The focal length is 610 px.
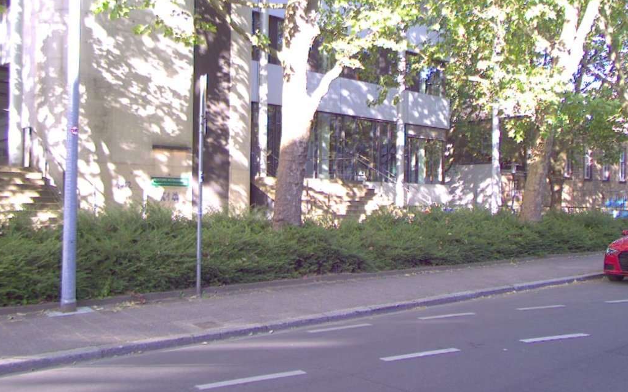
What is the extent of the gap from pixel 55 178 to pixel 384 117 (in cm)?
1888

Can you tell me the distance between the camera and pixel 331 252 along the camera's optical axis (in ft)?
37.0

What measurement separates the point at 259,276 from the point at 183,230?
1.60 meters

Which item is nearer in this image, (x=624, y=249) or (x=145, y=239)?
(x=145, y=239)

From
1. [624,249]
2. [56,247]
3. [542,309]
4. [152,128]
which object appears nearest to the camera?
[56,247]

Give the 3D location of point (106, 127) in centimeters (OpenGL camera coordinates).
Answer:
(-570, 180, -1654)

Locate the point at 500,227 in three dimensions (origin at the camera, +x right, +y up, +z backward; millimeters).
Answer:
(4789, -788, -15897)

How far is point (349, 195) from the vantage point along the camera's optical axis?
72.4 ft

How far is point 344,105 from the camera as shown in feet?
96.5

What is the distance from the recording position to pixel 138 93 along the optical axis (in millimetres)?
17127

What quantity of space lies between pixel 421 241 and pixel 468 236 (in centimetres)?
177

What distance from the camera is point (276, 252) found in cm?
1061

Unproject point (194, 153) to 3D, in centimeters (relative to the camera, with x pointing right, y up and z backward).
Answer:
(-365, 125, -1841)

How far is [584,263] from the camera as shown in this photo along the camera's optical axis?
602 inches

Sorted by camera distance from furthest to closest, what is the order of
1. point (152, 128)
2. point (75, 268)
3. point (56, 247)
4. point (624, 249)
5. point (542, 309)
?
1. point (152, 128)
2. point (624, 249)
3. point (542, 309)
4. point (56, 247)
5. point (75, 268)

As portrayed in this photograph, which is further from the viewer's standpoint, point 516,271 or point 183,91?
point 183,91

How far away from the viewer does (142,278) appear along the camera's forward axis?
8824mm

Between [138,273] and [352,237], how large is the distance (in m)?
4.48

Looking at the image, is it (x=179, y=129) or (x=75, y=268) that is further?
(x=179, y=129)

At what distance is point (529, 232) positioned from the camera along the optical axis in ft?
52.5

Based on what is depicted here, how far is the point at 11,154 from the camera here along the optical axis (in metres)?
15.8

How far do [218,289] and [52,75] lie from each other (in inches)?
387

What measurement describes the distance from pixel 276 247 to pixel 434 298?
2.80 meters
